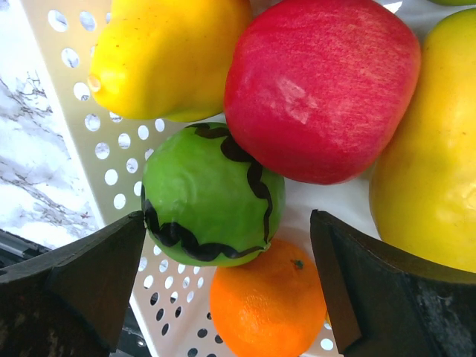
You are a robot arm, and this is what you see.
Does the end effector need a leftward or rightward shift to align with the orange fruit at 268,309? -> Right
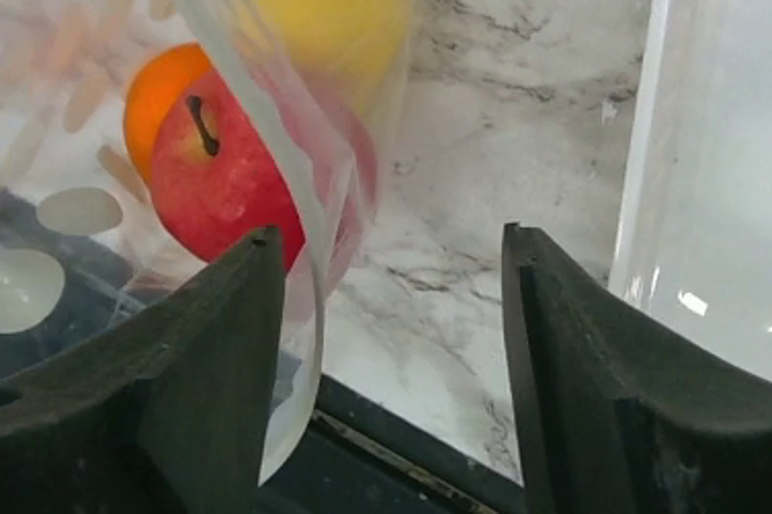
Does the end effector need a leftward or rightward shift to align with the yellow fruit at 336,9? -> Left
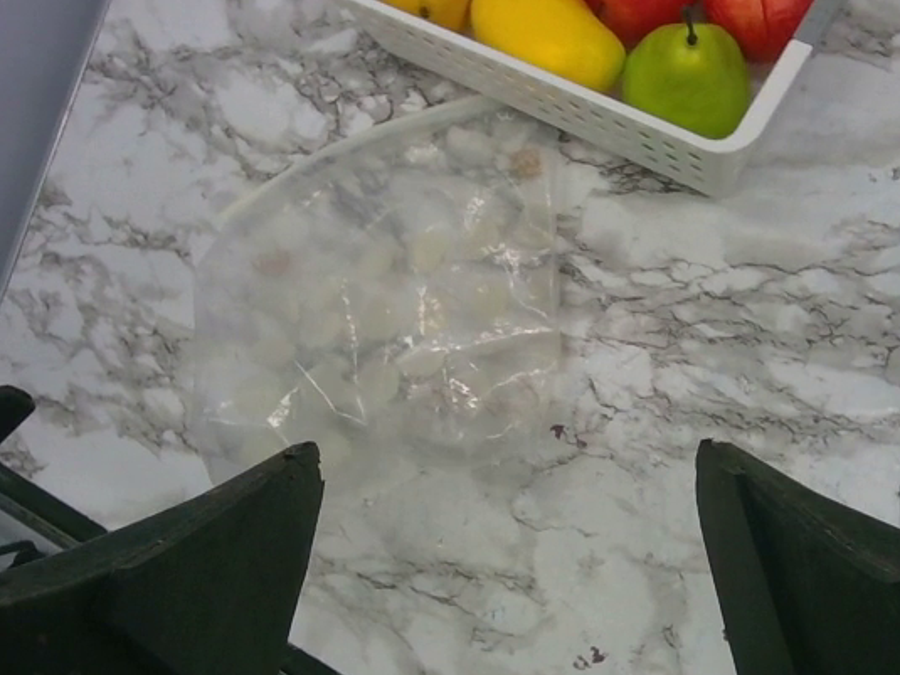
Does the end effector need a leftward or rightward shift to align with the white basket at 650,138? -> Right
